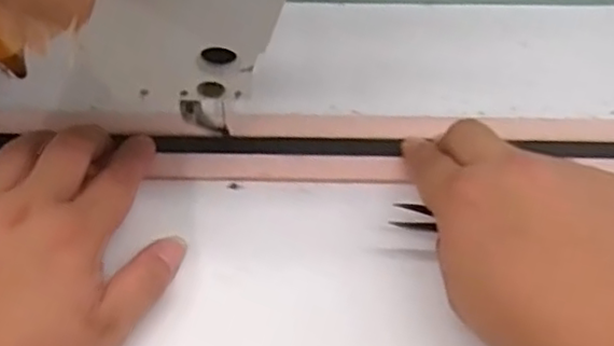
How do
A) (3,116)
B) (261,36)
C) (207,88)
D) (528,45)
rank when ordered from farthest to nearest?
(528,45) > (3,116) > (207,88) > (261,36)

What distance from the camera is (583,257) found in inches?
10.74

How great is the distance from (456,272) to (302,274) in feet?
0.287

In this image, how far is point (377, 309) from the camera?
349 mm

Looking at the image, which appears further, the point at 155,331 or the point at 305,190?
the point at 305,190

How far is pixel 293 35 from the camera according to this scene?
1.392ft

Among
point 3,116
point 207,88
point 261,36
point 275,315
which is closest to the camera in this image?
point 261,36

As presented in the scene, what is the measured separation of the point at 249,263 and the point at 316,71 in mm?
129

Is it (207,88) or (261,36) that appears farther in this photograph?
(207,88)

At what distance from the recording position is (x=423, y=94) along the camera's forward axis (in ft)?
1.363

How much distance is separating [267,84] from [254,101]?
0.014 m

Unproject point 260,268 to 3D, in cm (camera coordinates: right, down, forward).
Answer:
(-2.5, 5.1, 35.6)

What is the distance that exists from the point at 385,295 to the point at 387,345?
0.084ft

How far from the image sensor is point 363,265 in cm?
36.0

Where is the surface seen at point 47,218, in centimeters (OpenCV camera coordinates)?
(-11.9, 2.1, 30.8)

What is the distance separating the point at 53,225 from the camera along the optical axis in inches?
12.12

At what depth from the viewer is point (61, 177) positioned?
1.058ft

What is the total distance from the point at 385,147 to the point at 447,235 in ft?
0.301

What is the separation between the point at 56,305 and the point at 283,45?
0.208 metres

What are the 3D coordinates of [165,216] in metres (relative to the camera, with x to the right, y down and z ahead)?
(-0.076, 0.023, 0.360)

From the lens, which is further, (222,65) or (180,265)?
(180,265)

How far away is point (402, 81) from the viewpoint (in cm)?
42.0

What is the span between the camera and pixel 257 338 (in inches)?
13.33
